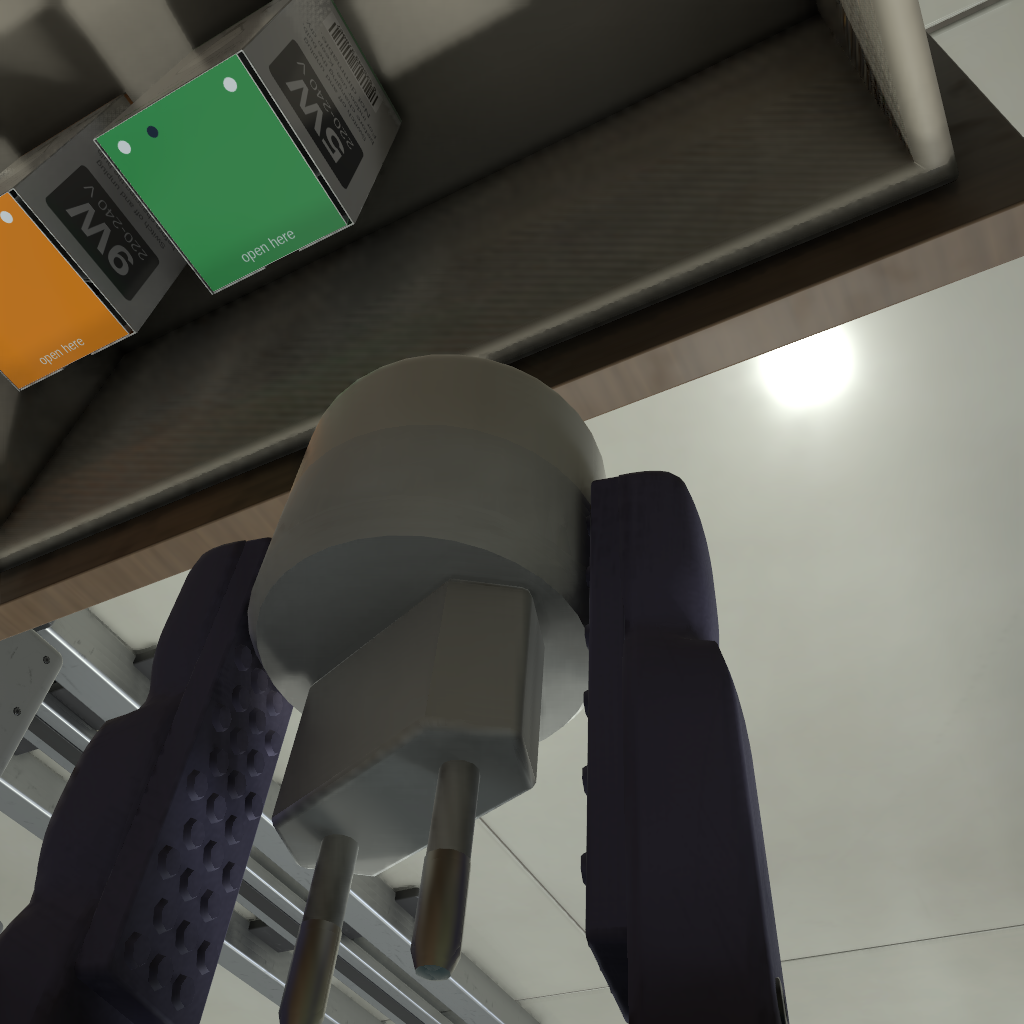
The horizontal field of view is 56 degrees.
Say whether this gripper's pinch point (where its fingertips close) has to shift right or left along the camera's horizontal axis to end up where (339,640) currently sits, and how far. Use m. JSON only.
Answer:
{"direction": "left", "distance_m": 0.030}

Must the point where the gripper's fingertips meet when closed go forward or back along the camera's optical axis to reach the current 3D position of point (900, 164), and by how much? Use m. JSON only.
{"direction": "forward", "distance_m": 0.154}

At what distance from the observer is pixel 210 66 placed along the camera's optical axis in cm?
32.1

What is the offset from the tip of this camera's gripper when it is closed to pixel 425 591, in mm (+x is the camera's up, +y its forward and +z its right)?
(-6, -16, -20)

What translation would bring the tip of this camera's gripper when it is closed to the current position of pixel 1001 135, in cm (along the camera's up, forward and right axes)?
(11.0, 15.9, 12.9)

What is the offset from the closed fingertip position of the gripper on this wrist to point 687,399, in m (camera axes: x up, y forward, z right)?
(0.074, 0.499, 0.101)

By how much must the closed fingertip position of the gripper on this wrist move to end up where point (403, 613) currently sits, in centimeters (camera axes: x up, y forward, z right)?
(-0.9, -1.4, -2.2)

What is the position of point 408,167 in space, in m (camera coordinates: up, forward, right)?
(0.158, 0.445, -0.047)

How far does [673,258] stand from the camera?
29.7 cm

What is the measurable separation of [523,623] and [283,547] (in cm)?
2.7

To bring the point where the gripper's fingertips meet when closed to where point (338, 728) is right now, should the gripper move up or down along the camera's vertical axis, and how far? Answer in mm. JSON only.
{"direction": "down", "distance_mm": 20}

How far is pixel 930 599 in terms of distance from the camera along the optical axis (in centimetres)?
71.5

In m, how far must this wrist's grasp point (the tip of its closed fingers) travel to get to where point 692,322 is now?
0.18

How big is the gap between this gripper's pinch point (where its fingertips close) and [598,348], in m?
0.19

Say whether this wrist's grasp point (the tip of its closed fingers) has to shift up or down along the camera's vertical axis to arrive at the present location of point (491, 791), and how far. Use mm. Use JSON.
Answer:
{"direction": "down", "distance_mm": 24}

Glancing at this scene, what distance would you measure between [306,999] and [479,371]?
7.0cm

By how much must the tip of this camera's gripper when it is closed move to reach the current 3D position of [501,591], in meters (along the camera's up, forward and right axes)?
(-0.006, -0.019, -0.012)

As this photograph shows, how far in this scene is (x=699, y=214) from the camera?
0.31 m

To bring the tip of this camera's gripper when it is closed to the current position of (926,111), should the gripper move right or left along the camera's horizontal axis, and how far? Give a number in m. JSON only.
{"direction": "right", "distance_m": 0.099}

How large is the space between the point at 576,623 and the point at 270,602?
1.30 inches
